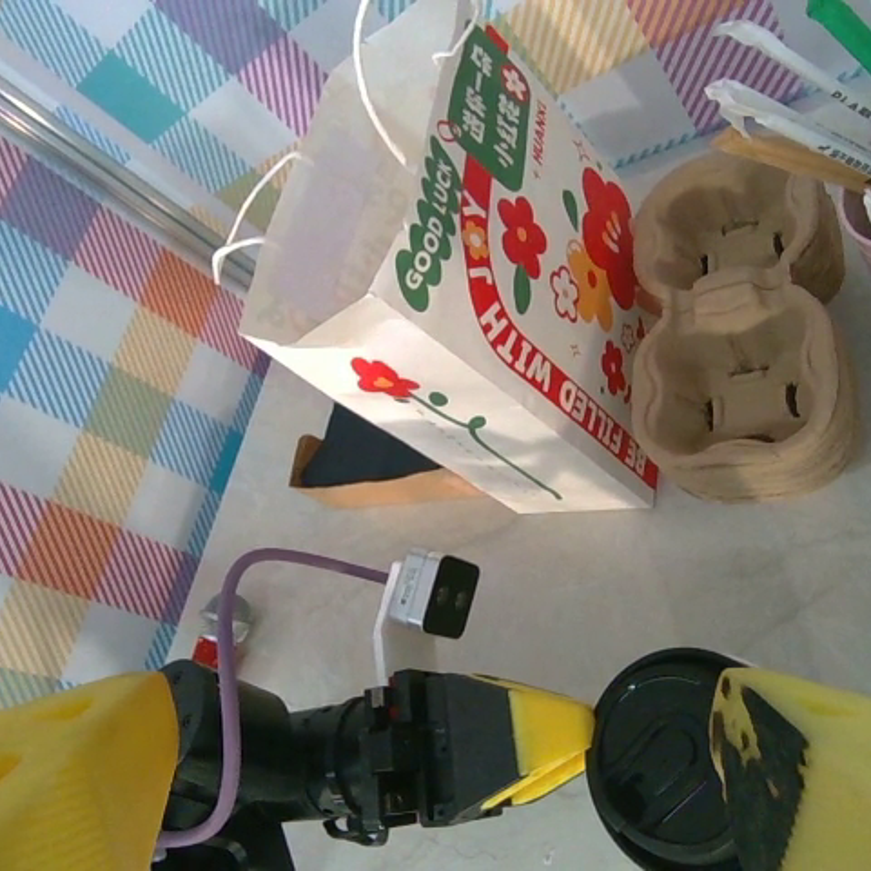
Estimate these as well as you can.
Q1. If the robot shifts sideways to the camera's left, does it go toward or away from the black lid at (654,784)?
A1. Away from

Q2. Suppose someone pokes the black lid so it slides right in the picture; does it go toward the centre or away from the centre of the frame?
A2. Away from the centre

